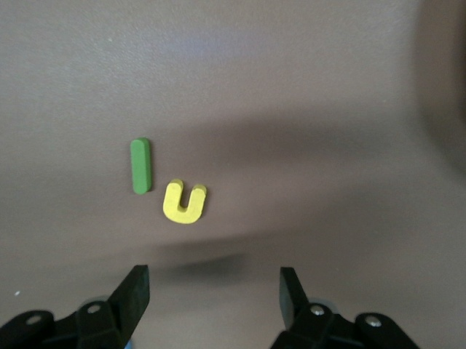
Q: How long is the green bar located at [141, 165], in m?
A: around 0.03 meters
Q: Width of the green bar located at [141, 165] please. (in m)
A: around 0.01 meters
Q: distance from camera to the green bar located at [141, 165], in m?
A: around 0.16 meters
